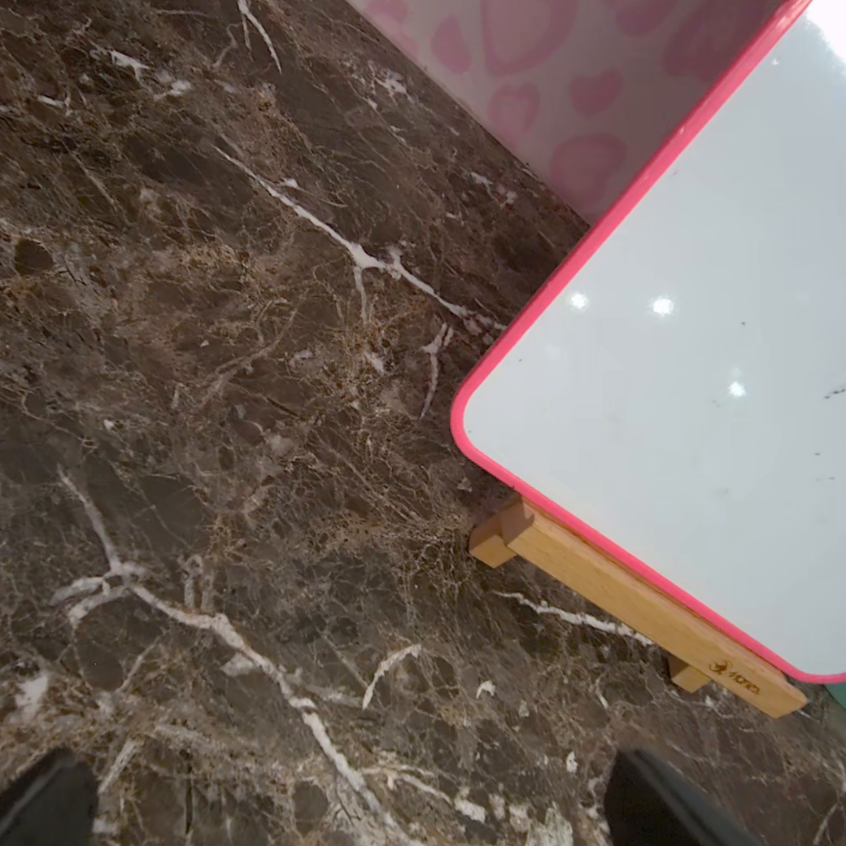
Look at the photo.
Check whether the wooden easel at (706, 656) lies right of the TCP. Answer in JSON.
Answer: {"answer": true}
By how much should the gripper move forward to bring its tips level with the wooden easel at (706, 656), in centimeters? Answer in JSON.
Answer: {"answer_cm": 14.0}
